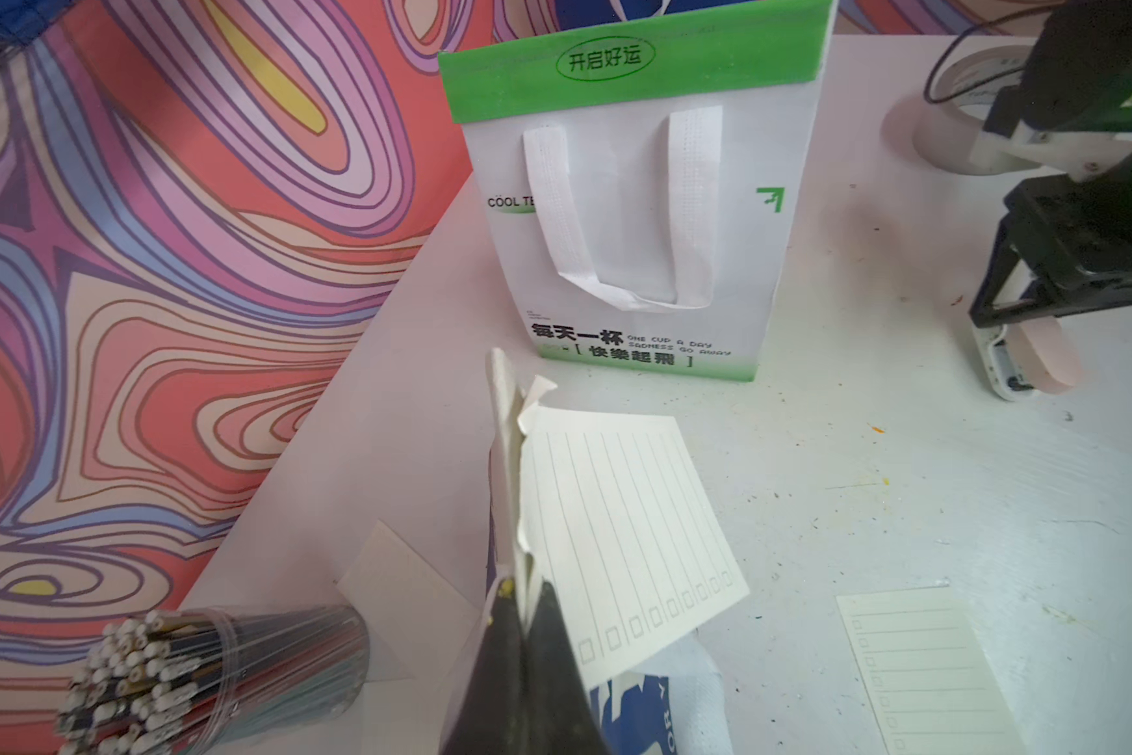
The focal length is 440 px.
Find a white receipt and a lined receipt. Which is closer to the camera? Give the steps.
White receipt: pixel (942, 713), depth: about 26.8 cm
Lined receipt: pixel (622, 536), depth: about 13.3 cm
Comparison: 13.3 < 26.8
Closer: lined receipt
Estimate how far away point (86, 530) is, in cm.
40.4
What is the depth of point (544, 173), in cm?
26.7
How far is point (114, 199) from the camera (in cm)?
35.9
